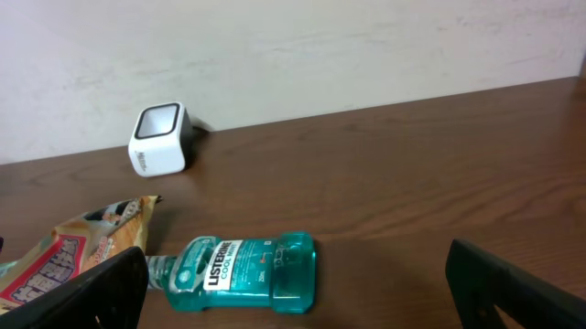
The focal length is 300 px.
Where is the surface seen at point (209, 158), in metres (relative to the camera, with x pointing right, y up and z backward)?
(-0.143, 0.008, -0.524)

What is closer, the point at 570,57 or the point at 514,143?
the point at 514,143

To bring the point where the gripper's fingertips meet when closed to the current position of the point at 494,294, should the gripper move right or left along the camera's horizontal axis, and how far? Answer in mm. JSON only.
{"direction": "right", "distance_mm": 51}

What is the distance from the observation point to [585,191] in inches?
12.47

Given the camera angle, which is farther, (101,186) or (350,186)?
(101,186)

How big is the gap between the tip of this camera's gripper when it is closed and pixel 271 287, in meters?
0.164

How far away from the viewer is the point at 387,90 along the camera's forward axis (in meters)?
0.572

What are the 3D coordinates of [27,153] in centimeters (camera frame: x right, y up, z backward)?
(-58.3, 2.0, -65.1)

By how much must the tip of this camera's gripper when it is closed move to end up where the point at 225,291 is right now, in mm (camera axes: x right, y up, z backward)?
(-54, -73, -152)

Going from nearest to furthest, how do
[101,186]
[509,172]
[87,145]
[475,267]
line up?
1. [475,267]
2. [509,172]
3. [101,186]
4. [87,145]

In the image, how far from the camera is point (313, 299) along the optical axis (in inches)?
9.58

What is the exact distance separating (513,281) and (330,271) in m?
0.230

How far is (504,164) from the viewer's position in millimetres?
377

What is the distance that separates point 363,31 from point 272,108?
218mm

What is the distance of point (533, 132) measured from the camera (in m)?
0.426

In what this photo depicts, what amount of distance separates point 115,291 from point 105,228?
0.882 ft

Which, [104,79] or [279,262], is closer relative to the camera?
[279,262]

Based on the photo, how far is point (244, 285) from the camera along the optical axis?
0.810 ft

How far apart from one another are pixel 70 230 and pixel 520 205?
18.71 inches

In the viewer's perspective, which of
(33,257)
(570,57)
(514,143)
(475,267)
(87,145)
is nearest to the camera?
(475,267)

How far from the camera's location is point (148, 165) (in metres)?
0.485

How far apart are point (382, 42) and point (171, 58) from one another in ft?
1.255

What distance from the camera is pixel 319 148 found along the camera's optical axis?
48.8 cm

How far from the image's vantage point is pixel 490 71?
1.813 feet

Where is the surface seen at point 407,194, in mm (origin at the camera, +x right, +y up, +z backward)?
(142, -38, -359)

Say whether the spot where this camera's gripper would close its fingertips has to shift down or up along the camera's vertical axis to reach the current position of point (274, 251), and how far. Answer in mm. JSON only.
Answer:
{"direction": "down", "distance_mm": 44}

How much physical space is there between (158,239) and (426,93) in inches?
20.78
